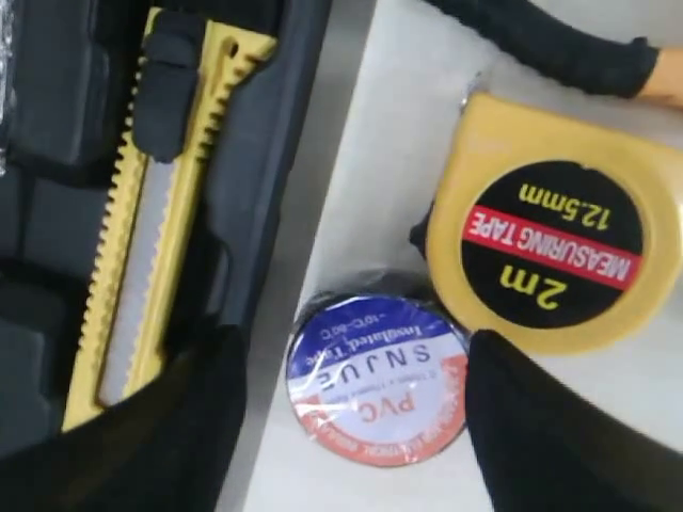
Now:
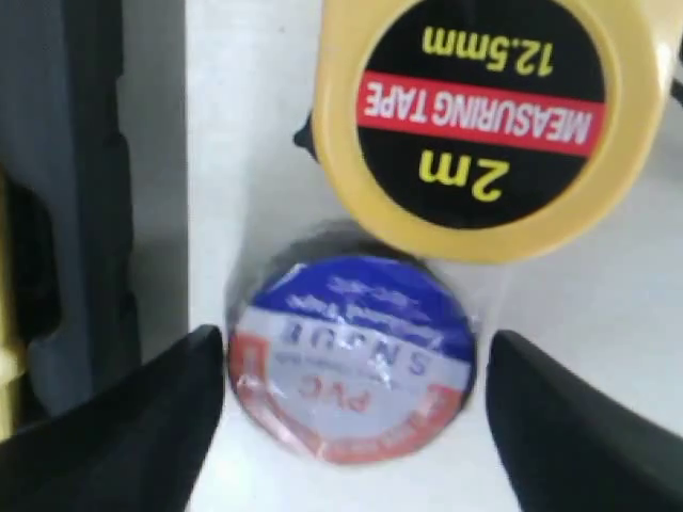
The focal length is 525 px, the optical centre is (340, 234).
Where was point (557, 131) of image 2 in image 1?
[605, 269]
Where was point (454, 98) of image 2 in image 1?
[534, 233]
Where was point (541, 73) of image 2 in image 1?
[599, 227]
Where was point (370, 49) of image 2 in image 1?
[482, 191]
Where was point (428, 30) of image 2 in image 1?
[525, 186]
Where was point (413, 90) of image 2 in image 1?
[506, 222]
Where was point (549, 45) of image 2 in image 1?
[607, 210]
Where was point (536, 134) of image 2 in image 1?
[589, 268]
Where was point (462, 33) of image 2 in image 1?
[548, 192]
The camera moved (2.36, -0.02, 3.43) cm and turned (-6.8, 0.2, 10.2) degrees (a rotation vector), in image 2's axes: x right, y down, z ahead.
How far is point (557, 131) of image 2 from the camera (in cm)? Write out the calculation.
Match in image 1: (605, 269)
Lens distortion: small
With the camera's turn undone = (605, 269) rotated by (6.8, -0.2, -10.2) degrees = (600, 159)
Disparity in x = 600 - 557 = 43 px
Pixels from centre = 600 - 340 = 260 px
Depth = (focal length × move right - pixels from centre × move ahead) / disparity = (525 × 2.36 - 260 × 3.43) / 43 = (1239 - 891.8) / 43 = 347.2 / 43 = 8.1 cm
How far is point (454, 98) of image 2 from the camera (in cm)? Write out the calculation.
Match in image 1: (534, 233)
Lens distortion: small
With the camera's turn undone = (534, 233) rotated by (6.8, -0.2, -10.2) degrees = (525, 136)
Disparity in x = 525 - 454 = 71 px
Pixels from centre = 525 - 340 = 185 px
Depth = (focal length × move right - pixels from centre × move ahead) / disparity = (525 × 2.36 - 185 × 3.43) / 71 = (1239 - 634.55) / 71 = 604.45 / 71 = 8.5 cm
